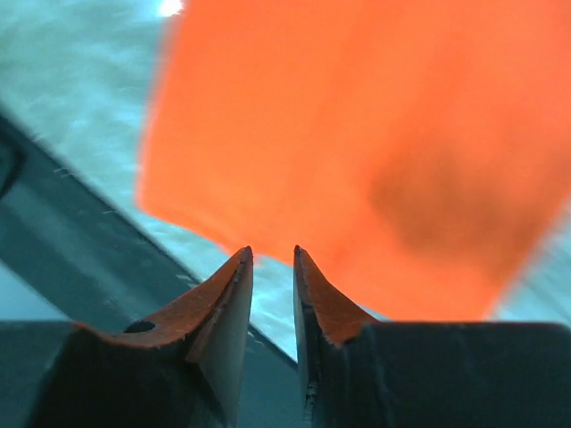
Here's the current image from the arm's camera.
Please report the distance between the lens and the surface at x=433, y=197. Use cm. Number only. 22.5
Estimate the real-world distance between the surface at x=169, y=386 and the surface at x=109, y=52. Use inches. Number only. 9.5
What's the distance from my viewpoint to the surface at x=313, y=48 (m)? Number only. 0.210
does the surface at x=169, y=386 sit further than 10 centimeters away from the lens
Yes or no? no
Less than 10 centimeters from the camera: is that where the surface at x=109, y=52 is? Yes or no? no
